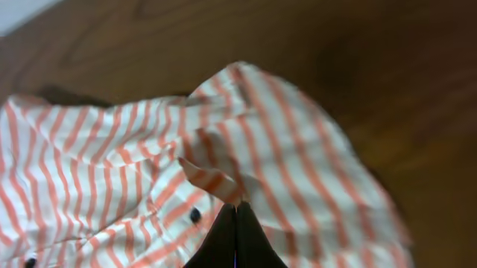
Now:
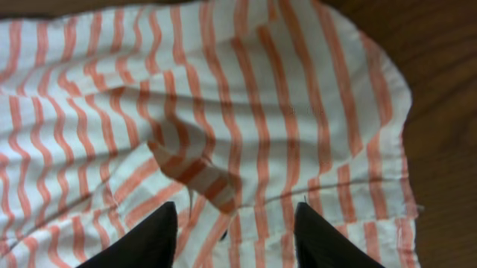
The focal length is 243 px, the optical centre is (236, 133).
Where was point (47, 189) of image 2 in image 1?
[111, 196]
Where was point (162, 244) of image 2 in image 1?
on the gripper
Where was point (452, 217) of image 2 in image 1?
out of view
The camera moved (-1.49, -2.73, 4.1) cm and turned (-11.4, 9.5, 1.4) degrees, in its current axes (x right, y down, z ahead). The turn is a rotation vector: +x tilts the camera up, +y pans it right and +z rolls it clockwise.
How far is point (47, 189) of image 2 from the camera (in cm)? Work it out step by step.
In image 1: (111, 196)
Lens distortion: small
With the camera's turn undone = (111, 196) rotated by (11.4, -9.5, -1.4) degrees = (61, 154)
Disparity in y = 154 - 189 = -35 px
Pixels from centre = 154 - 133 = 21 px
Depth = (focal length · move down - pixels from centre · move ahead) / disparity = (243 · (-2.73) - 21 · 4.1) / (-35) = (-663.39 - 86.1) / (-35) = -749.49 / (-35) = 21.4 cm
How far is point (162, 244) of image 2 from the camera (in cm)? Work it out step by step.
In image 1: it moves with the camera, so can't triangulate
Depth ≈ 7.7 cm
